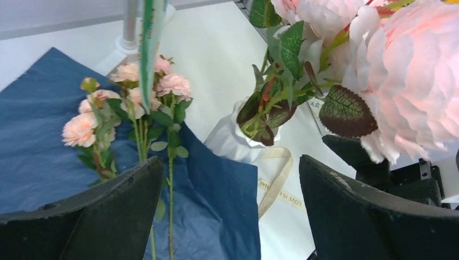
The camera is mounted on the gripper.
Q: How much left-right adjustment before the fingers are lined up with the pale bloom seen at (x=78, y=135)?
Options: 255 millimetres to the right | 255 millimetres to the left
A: 255 millimetres to the left
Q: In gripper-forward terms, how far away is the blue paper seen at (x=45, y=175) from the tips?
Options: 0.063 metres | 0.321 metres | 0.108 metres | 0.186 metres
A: 0.108 metres
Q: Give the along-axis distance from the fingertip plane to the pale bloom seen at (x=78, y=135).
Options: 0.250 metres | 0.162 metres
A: 0.162 metres
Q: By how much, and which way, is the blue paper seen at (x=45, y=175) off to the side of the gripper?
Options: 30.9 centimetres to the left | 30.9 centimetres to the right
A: 30.9 centimetres to the left
